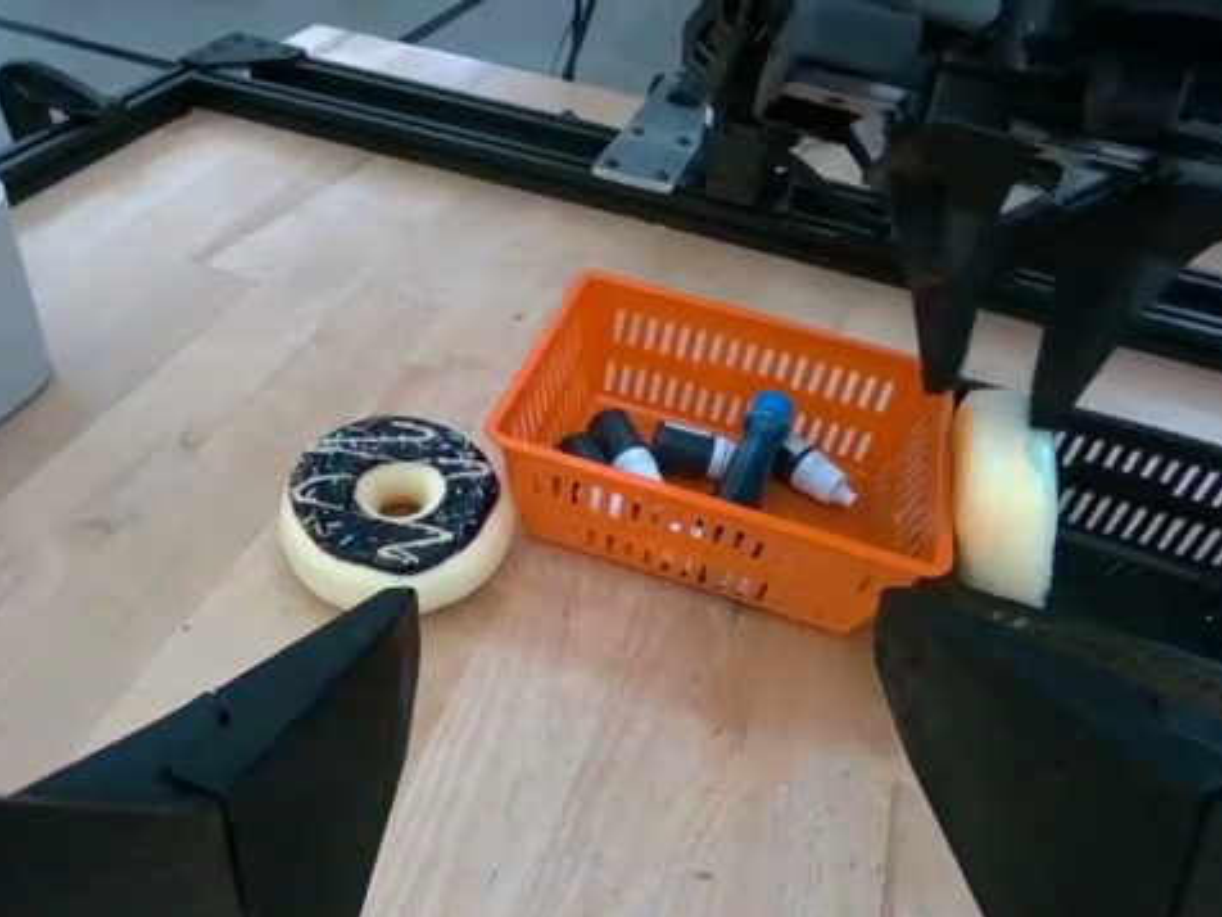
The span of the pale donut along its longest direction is 6.7 cm.
